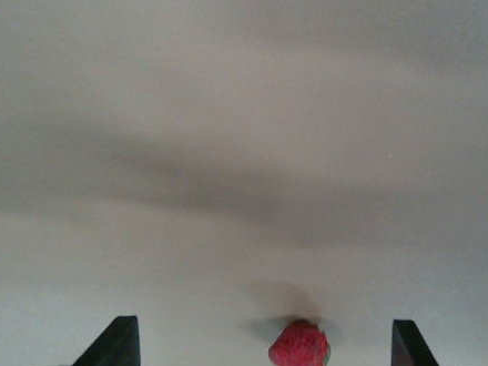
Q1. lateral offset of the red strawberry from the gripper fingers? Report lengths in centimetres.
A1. right by 1.4cm

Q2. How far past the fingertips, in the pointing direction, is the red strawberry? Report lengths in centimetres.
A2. 8.3cm

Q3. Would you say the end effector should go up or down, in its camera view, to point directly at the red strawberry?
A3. down

